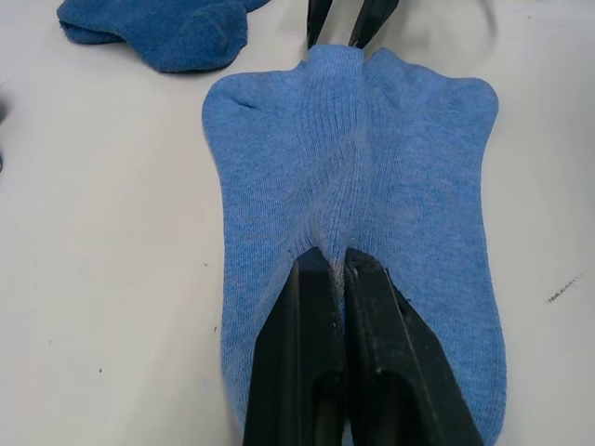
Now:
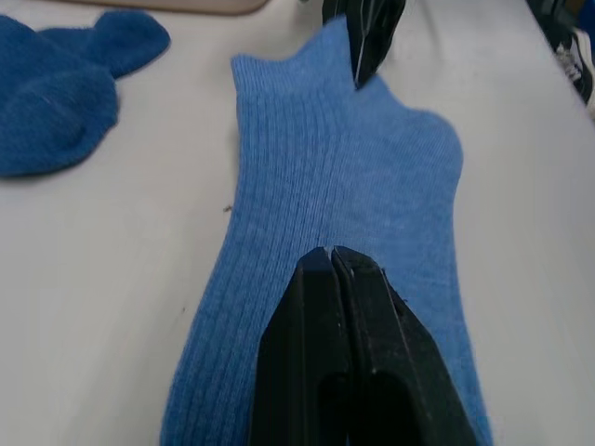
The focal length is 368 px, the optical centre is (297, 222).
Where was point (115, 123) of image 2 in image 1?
[246, 43]
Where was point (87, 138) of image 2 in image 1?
[230, 51]
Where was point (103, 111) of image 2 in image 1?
[238, 34]
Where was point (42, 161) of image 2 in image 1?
[205, 62]
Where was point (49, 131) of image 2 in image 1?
[211, 42]
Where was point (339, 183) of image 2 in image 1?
[406, 77]
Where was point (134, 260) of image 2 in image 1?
hidden
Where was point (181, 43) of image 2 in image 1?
out of view
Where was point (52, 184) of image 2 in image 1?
[208, 79]
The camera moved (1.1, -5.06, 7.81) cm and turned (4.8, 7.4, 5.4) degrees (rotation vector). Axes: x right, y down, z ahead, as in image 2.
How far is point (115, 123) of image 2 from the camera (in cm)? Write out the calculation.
In image 1: (246, 43)
Lens distortion: small
With the camera's turn undone = (246, 43) rotated by (-4.8, -7.4, -5.4) degrees = (184, 83)
Disparity in x = 184 − 115 = 69 px
Pixels from centre = 184 − 297 = -113 px
Depth = (focal length × move right − pixels from centre × move ahead) ÷ disparity = (368 × 1.1 − (-113) × 7.81) ÷ 69 = (404.8 − (-882.53)) ÷ 69 = 1287.33 ÷ 69 = 18.7 cm
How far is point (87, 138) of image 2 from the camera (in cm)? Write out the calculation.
In image 1: (230, 51)
Lens distortion: small
With the camera's turn undone = (230, 51) rotated by (-4.8, -7.4, -5.4) degrees = (168, 91)
Disparity in x = 168 − 87 = 81 px
Pixels from centre = 168 − 297 = -129 px
Depth = (focal length × move right − pixels from centre × move ahead) ÷ disparity = (368 × 1.1 − (-129) × 7.81) ÷ 81 = (404.8 − (-1007.49)) ÷ 81 = 1412.29 ÷ 81 = 17.4 cm
